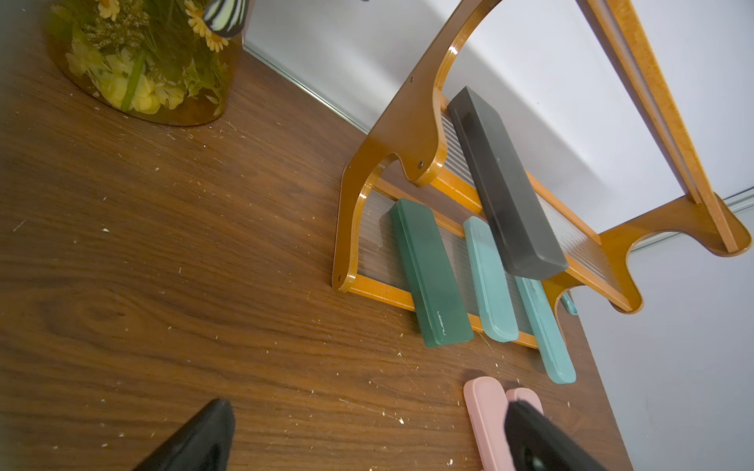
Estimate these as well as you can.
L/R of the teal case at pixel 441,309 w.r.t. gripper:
right
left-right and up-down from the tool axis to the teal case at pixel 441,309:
right 7.9 centimeters, down 11.6 centimeters
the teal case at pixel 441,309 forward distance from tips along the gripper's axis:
20.0 centimeters
